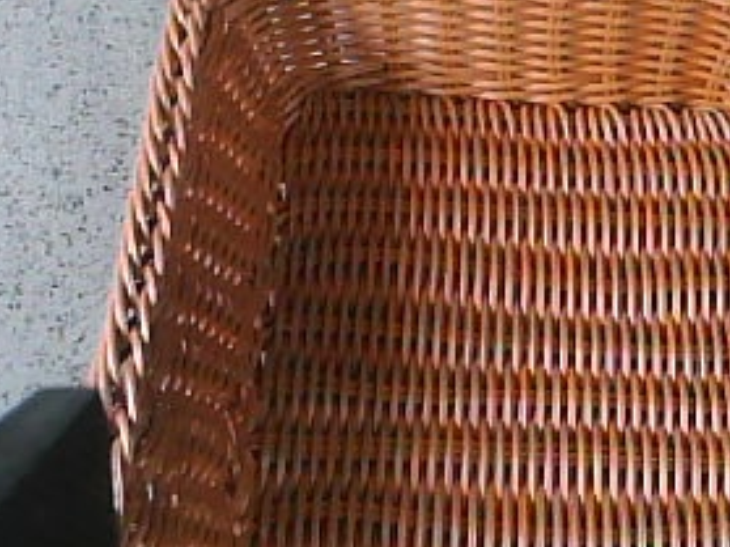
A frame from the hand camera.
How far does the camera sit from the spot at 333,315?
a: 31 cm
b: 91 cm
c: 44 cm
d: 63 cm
c
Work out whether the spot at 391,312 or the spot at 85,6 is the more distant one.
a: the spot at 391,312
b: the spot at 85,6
b
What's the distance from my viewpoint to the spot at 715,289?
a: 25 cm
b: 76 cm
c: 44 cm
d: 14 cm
c
